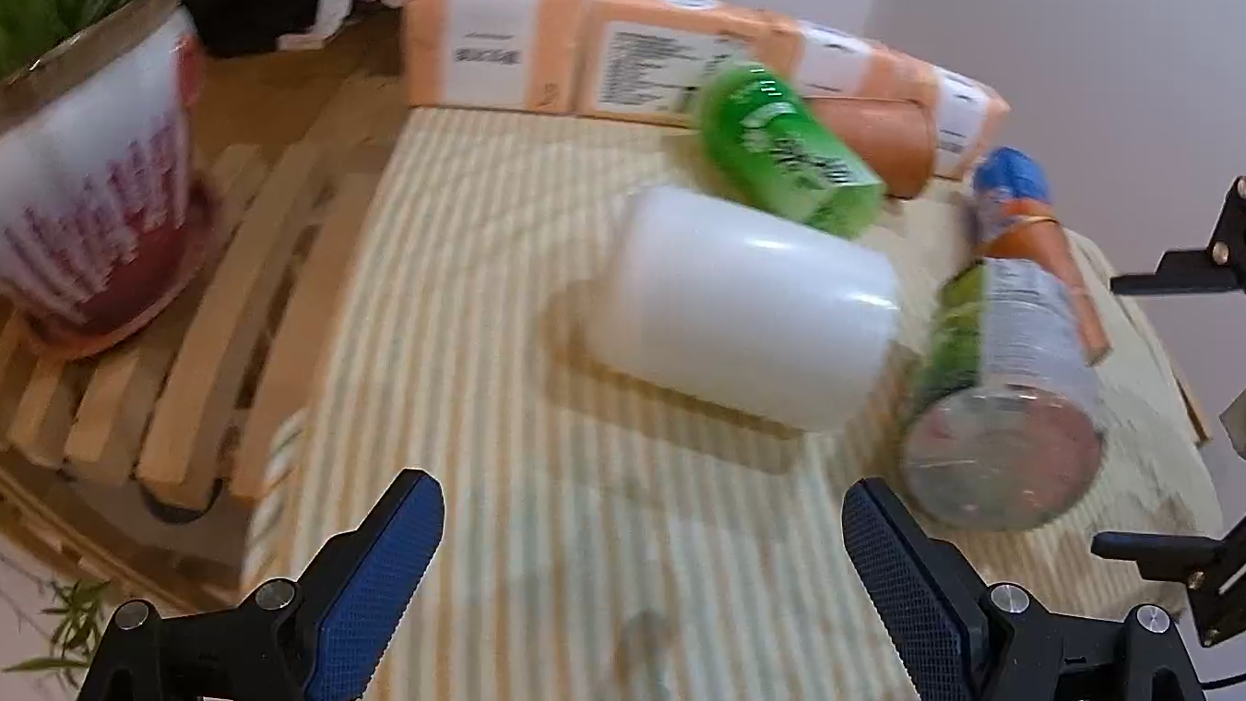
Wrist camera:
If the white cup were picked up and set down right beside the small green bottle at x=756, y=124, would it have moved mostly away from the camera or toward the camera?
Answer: Away from the camera.
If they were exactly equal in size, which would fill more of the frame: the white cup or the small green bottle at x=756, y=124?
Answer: The white cup.
